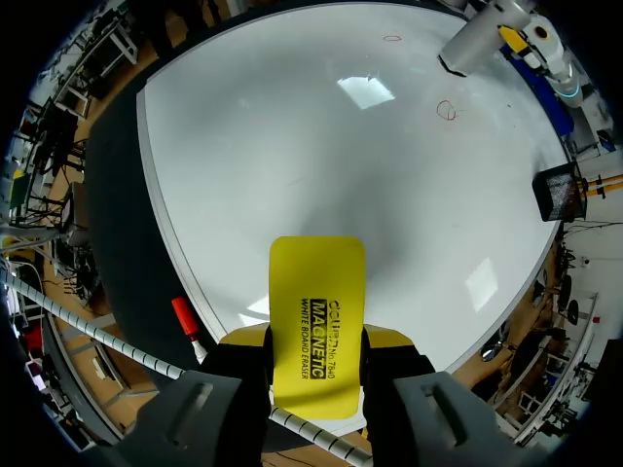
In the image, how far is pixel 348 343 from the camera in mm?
89

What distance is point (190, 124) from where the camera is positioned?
17.0 centimetres

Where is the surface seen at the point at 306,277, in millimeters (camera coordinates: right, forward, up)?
(-5, 95, -19)

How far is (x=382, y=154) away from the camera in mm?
173

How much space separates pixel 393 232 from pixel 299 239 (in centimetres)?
10.4

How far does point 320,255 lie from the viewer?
3.87 inches

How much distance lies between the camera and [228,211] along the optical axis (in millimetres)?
168

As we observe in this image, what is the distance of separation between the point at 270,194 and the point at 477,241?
21.8 centimetres

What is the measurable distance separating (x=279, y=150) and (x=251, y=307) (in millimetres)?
142

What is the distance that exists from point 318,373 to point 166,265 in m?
0.177

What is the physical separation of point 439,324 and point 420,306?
36mm

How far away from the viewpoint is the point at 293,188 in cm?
17.0

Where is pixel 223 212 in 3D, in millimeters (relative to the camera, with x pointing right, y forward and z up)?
(-82, 167, 23)

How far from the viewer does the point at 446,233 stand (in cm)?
17.2

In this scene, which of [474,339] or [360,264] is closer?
[360,264]

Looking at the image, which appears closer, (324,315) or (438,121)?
(324,315)

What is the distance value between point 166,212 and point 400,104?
271 millimetres

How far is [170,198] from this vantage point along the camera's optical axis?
0.547 feet

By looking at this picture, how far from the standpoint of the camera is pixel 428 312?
16.9 centimetres

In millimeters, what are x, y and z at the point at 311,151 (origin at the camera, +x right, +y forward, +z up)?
(-5, 171, 77)

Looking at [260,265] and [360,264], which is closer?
[360,264]
